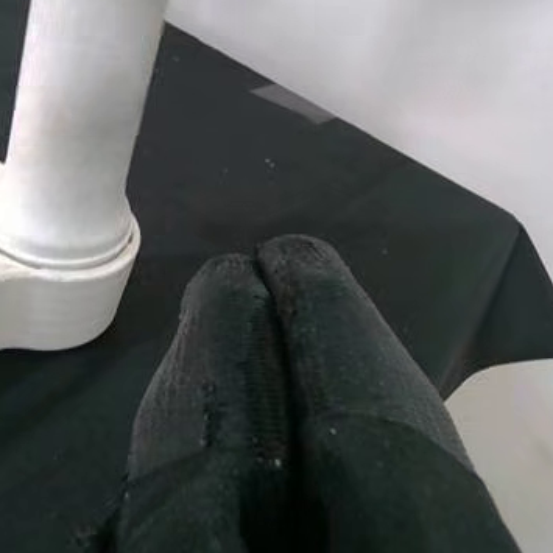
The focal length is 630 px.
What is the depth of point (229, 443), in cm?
6.0
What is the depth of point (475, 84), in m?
0.484
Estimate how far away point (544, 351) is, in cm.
42.2
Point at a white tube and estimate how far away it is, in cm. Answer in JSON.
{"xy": [53, 211], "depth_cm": 18.8}
